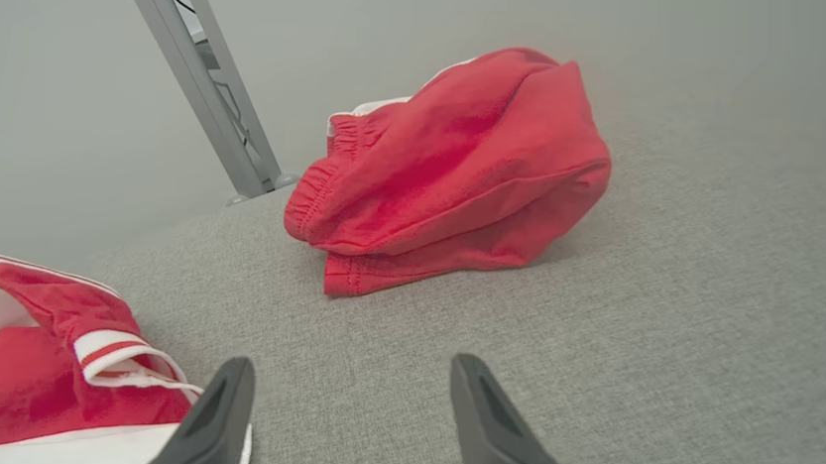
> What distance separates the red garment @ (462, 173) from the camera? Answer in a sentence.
Its depth is about 19.9 centimetres.
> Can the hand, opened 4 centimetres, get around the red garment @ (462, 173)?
no
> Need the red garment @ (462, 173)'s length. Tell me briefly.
Approximately 13.2 centimetres.
